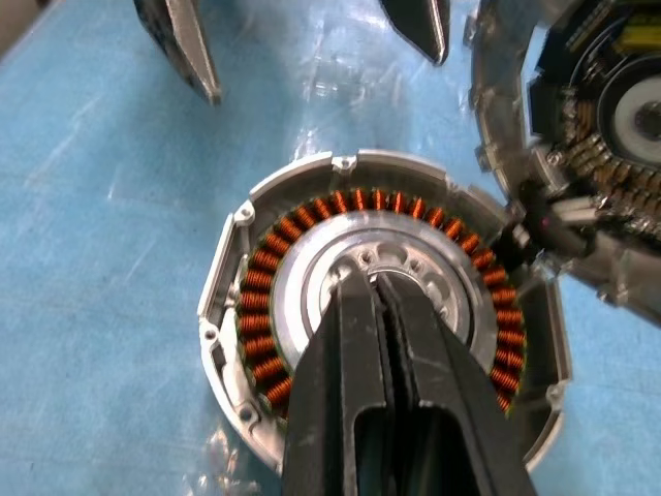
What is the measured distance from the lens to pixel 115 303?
126 millimetres

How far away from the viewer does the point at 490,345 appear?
10.0 centimetres

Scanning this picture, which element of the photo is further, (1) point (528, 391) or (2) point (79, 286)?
(2) point (79, 286)

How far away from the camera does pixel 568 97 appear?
0.089m

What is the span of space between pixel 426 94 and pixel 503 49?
11.4 centimetres

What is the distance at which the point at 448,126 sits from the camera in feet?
0.632

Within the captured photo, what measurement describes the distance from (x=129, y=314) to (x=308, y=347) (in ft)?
0.248

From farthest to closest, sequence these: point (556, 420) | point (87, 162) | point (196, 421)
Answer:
point (87, 162)
point (196, 421)
point (556, 420)

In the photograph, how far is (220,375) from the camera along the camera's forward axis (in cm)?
9.0

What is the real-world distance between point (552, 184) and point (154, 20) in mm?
119

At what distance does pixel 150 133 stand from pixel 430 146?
12.0 centimetres

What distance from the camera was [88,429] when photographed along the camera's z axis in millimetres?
108

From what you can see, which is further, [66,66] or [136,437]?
[66,66]

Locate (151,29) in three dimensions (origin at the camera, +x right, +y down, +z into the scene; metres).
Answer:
(-0.053, -0.067, 0.122)

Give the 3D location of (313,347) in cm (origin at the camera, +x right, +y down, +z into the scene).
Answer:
(-0.2, 1.8, 7.4)

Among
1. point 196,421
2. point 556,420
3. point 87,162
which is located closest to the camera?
point 556,420

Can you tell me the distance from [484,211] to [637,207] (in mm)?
38

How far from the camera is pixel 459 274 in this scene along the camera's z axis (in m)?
0.108

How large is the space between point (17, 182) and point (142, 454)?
10.4 centimetres

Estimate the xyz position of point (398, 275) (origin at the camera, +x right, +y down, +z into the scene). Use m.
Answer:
(0.019, 0.007, 0.108)

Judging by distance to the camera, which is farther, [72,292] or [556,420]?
[72,292]

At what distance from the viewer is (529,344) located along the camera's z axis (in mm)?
106

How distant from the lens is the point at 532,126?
3.90 inches
